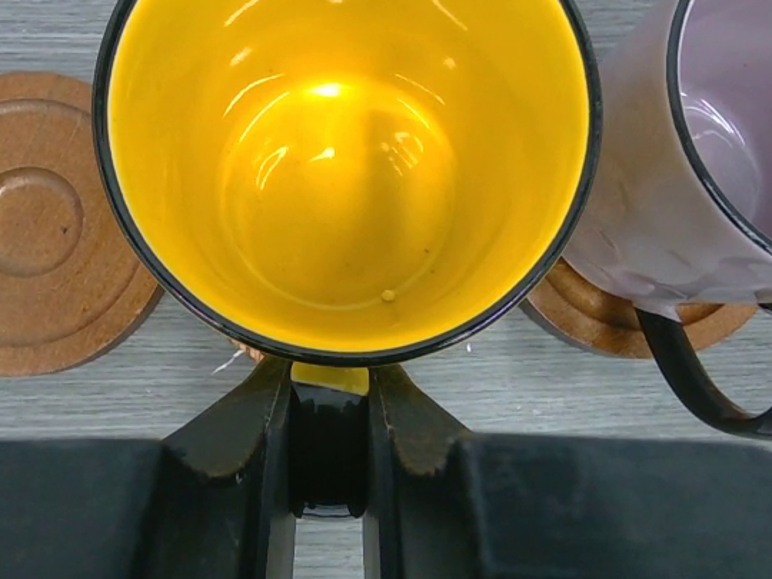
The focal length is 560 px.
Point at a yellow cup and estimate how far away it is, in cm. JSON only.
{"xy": [348, 156], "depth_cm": 14.5}
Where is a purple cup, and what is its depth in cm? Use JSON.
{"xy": [721, 127], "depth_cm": 19.7}
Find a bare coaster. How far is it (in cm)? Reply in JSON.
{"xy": [13, 222], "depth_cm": 20.1}
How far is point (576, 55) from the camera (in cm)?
9.6
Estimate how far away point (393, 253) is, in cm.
14.5
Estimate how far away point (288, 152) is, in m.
0.14
